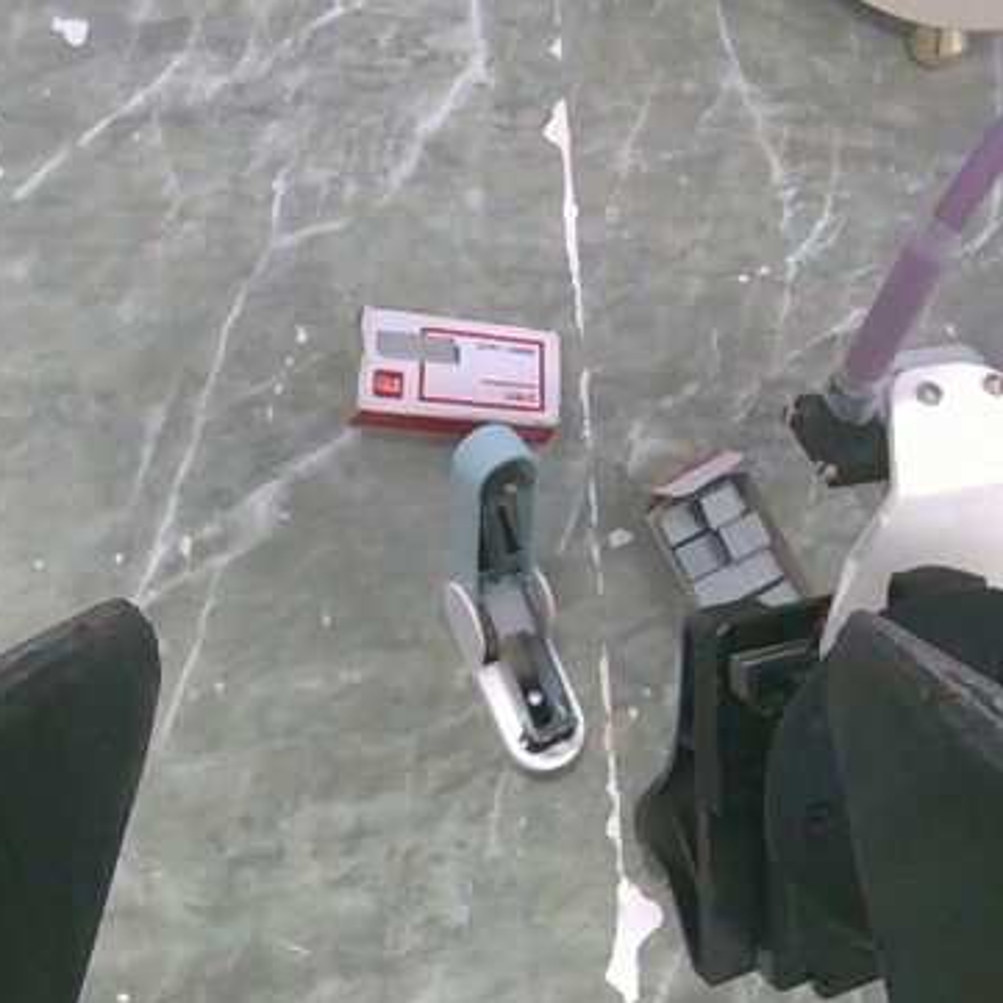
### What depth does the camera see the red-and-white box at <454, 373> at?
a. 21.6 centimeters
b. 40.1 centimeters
b. 40.1 centimeters

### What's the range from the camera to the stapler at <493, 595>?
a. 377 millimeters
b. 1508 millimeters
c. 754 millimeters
a. 377 millimeters

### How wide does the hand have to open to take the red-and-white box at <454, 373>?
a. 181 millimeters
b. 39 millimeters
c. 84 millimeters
b. 39 millimeters

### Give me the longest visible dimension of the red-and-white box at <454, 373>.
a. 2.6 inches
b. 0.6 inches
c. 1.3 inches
a. 2.6 inches

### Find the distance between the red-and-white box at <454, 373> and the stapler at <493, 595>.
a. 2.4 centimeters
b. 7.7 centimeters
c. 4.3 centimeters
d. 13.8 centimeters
b. 7.7 centimeters

